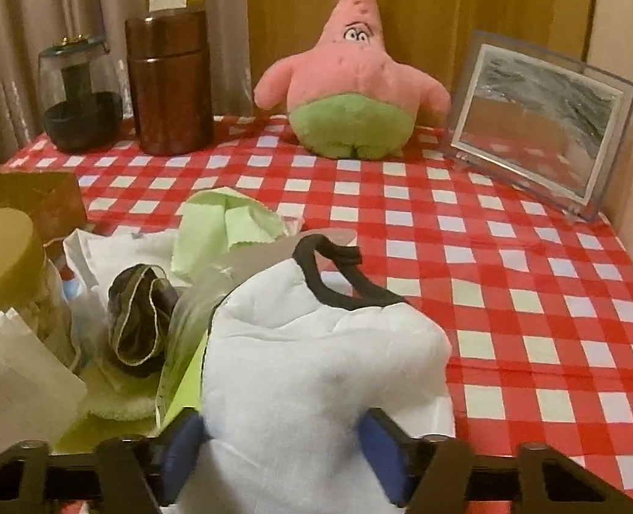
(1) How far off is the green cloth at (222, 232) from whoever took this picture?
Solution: Roughly 32.2 centimetres from the viewpoint.
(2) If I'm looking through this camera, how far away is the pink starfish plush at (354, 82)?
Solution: It's roughly 49.1 centimetres from the lens.
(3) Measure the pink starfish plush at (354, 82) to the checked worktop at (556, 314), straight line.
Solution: Best guess: 32.5 centimetres.
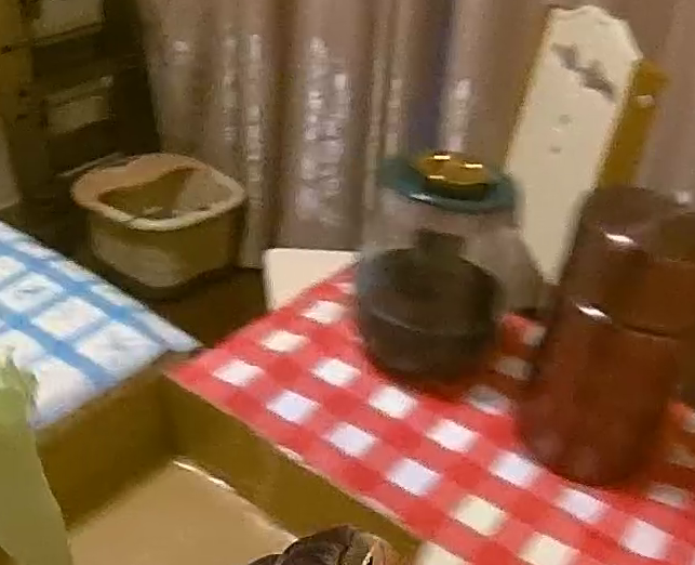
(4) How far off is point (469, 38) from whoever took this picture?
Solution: Roughly 156.6 centimetres from the viewpoint.
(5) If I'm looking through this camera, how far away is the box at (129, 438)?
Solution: It's roughly 50.8 centimetres from the lens.
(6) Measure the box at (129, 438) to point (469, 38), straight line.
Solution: Best guess: 127.4 centimetres.
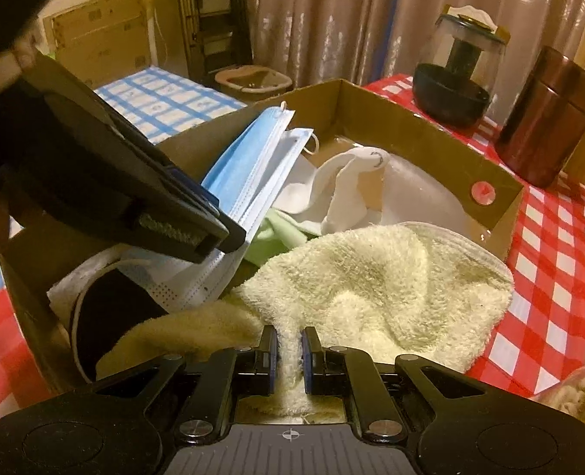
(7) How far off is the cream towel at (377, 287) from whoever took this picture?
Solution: Roughly 14.7 centimetres from the viewpoint.
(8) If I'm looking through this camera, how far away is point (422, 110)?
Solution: It's roughly 43.5 centimetres from the lens.
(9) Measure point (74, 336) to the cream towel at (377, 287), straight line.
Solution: Best guess: 15.8 centimetres.
